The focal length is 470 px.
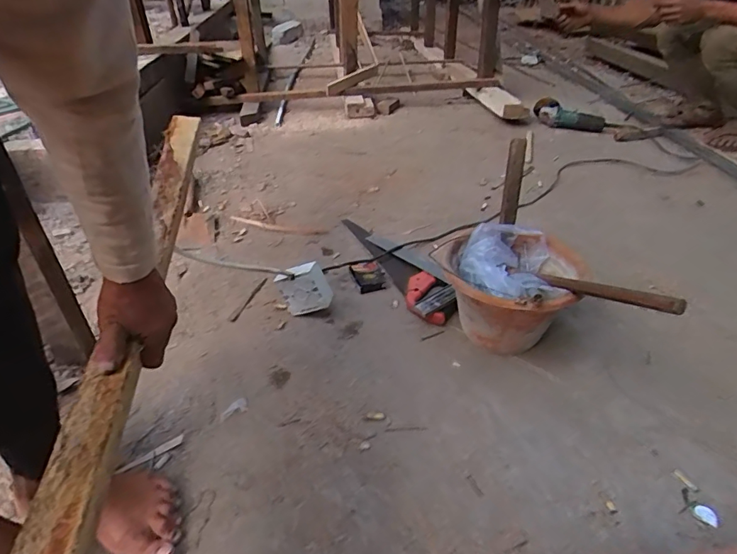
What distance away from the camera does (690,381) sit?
87.6 centimetres

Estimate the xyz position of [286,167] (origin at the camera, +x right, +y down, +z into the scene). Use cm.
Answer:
(-28.3, -37.7, 163.9)

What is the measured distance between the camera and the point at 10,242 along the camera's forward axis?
0.465 m

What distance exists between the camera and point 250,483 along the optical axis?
697mm

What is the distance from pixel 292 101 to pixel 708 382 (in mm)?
1861

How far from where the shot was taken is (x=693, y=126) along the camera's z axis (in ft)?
6.499

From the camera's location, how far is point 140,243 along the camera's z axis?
0.502 meters

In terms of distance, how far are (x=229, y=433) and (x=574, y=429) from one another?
0.564 m

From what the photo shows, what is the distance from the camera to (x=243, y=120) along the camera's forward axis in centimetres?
191.7

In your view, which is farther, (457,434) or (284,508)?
(457,434)

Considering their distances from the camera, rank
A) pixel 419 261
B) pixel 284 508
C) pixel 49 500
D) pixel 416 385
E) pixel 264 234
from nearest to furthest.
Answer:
1. pixel 49 500
2. pixel 284 508
3. pixel 416 385
4. pixel 419 261
5. pixel 264 234

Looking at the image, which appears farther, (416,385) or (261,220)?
(261,220)

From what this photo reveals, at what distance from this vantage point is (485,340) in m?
0.907

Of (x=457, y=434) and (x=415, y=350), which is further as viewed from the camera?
(x=415, y=350)

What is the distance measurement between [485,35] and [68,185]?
6.174 feet

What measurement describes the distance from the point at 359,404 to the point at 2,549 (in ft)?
1.619

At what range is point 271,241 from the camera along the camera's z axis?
123.8 centimetres

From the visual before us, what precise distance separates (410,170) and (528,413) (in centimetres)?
103.7

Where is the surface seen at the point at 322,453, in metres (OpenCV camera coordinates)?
(-0.071, 0.274, 0.737)

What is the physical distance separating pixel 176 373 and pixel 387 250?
55.7cm

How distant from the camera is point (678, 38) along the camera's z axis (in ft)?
5.837

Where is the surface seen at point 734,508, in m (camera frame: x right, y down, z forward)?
(0.512, 0.323, 0.663)

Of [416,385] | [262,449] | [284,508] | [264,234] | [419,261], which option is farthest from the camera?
[264,234]
